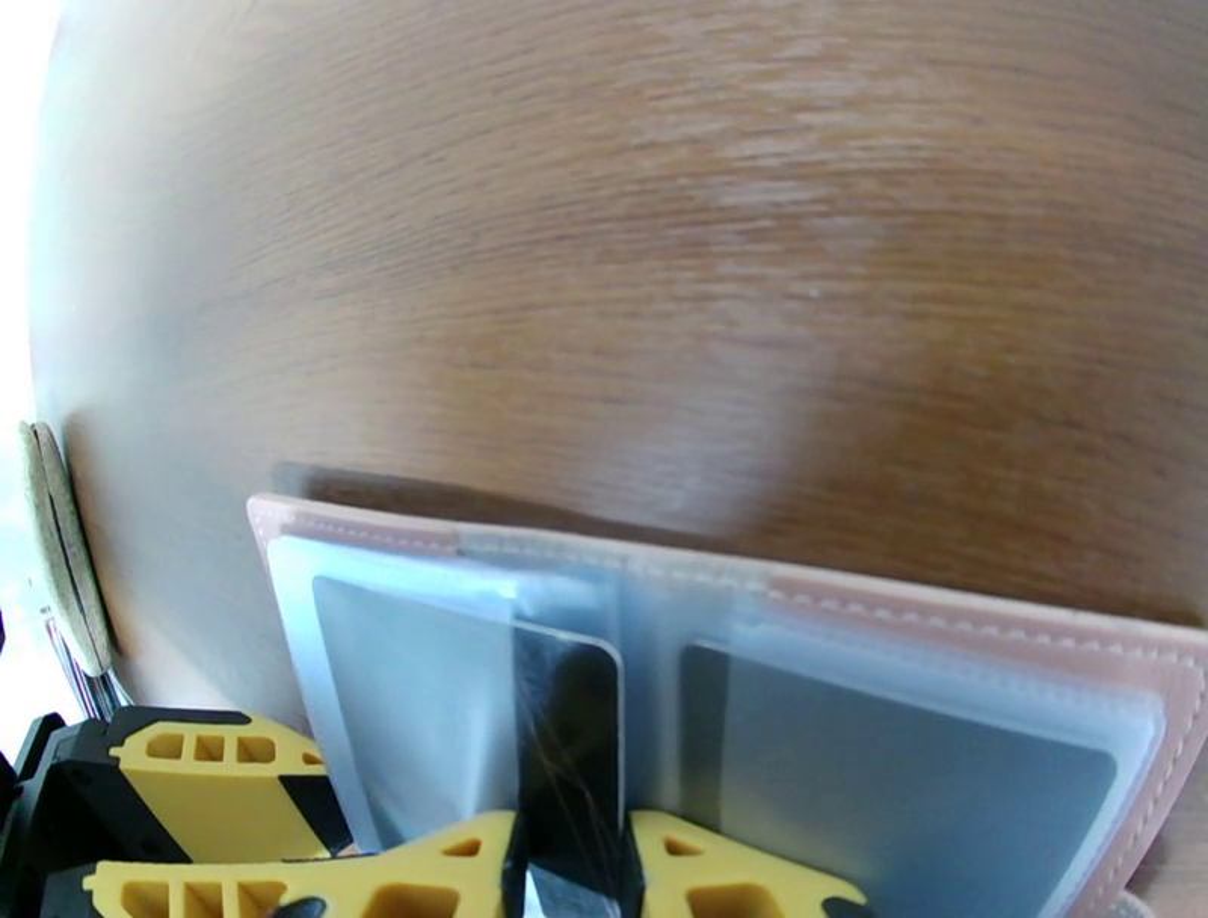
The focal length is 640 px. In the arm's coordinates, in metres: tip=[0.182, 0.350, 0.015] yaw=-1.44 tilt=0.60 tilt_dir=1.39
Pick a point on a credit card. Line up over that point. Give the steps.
Credit card: at (567, 710)
Going straight down, the gripper lands at: (604, 819)
Gap right in the image: about 0.000 m
Gap up in the image: about 0.026 m
Image right, in the arm's axes = (cos(yaw), sin(yaw)) = (cos(-1.44), sin(-1.44)) = (0.130, -0.991)
Image up, in the arm's axes = (-sin(yaw), cos(yaw)) = (0.991, 0.130)
Move = gap right * image right + gap up * image up = 0.000 * (0.130, -0.991) + 0.026 * (0.991, 0.130) = (0.026, 0.003) m
Target = tip + move = (0.182, 0.350) + (0.026, 0.003) = (0.208, 0.353) m
Length of the move = sqrt(0.026^2 + 0.003^2) = 0.026 m
Lined up already (within 0.02 m)? 0.026 >= 0.02, so no
